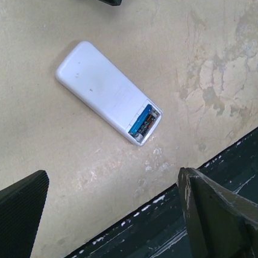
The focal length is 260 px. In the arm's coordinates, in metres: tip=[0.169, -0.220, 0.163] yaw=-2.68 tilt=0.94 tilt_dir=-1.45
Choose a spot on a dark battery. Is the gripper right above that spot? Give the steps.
Dark battery: at (149, 123)
Spot straight below the gripper: (65, 154)
Error right in the picture: about 0.100 m
Error up in the picture: about 0.036 m
Picture right, in the arm's axes = (cos(yaw), sin(yaw)) = (cos(-2.68), sin(-2.68)) = (-0.895, -0.445)
Picture up, in the arm's axes = (-sin(yaw), cos(yaw)) = (0.445, -0.895)
Move = error right * picture right + error up * picture up = 0.100 * (-0.895, -0.445) + 0.036 * (0.445, -0.895) = (-0.073, -0.077) m
Target = tip + move = (0.169, -0.220) + (-0.073, -0.077) = (0.096, -0.297) m
Distance to move = sqrt((-0.073)^2 + (-0.077)^2) = 0.106 m
Lined up (within 0.02 m)? 0.106 >= 0.02, so no
